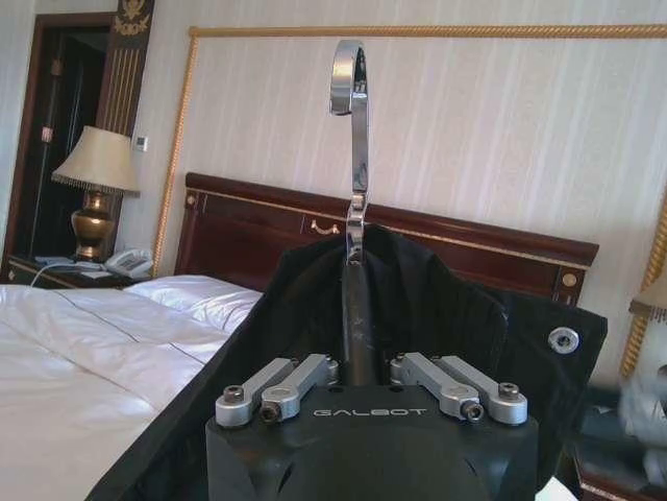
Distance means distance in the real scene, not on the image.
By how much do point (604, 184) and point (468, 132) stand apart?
549 mm

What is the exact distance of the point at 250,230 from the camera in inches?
82.01

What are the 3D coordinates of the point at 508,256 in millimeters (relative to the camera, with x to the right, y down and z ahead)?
(664, 1, 1580)

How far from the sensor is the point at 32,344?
1.109 m

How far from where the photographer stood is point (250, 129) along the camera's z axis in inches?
84.96

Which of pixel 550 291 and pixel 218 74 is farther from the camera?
pixel 218 74

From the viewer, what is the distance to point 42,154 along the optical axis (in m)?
3.069

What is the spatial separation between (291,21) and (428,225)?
1.282m

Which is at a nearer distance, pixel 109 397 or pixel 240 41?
pixel 109 397

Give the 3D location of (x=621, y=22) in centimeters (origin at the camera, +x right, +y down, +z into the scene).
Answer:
(105.0, -85.8, 149.8)

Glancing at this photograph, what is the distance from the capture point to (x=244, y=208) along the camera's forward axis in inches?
82.36

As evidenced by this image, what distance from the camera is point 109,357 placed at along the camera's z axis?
1036mm

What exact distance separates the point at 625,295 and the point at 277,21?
201.0 centimetres

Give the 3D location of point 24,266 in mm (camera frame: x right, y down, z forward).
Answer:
(-1562, 53, 2036)

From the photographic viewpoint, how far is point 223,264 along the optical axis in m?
2.164

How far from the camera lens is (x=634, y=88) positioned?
1.478 m

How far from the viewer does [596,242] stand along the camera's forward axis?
1515 millimetres

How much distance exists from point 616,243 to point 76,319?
182.7 centimetres

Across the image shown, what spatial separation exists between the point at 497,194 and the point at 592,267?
0.442 metres

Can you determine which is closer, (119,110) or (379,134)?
(379,134)

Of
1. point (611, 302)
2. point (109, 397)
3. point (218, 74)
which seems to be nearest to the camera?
point (109, 397)

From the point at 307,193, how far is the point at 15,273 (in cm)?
157.8

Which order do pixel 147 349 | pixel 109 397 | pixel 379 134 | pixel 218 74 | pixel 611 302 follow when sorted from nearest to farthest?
pixel 109 397, pixel 147 349, pixel 611 302, pixel 379 134, pixel 218 74
